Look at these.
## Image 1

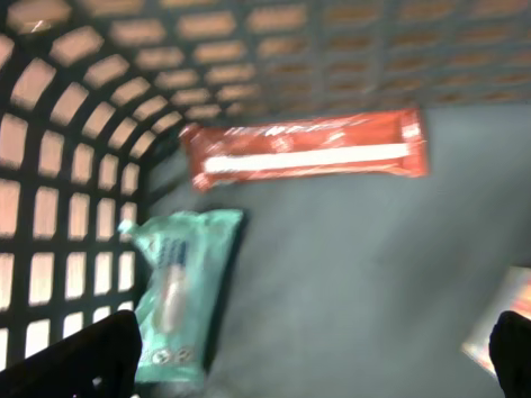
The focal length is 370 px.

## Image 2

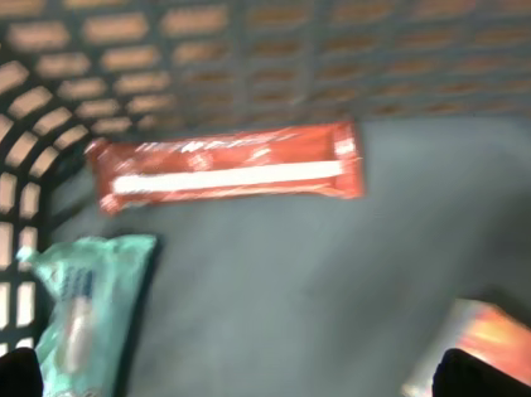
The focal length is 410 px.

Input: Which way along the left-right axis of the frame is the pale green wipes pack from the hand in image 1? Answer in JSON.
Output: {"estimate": "left"}
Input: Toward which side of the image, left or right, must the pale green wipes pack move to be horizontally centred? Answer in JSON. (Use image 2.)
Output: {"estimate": "right"}
